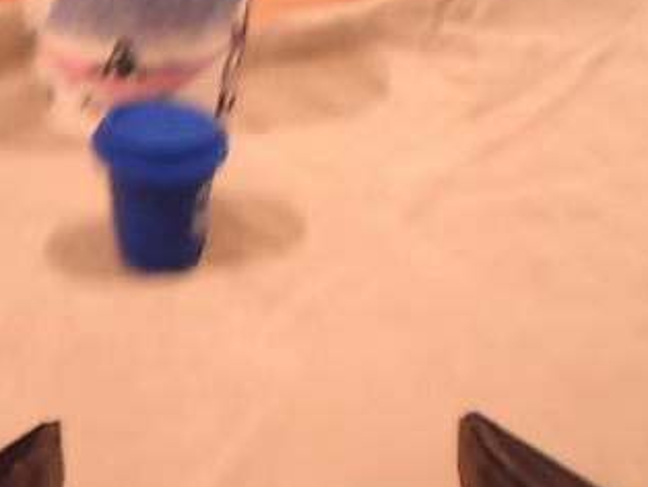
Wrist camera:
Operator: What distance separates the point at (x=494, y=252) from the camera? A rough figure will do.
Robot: 11 inches.
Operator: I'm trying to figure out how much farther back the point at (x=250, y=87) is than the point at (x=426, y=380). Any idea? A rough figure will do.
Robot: It's 5 inches deeper.
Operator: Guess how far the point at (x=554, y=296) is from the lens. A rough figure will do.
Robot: It's about 10 inches away.
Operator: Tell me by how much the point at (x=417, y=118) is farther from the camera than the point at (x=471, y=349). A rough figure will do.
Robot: Something like 4 inches.
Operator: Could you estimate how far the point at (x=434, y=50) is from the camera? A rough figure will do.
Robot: Depth: 15 inches.
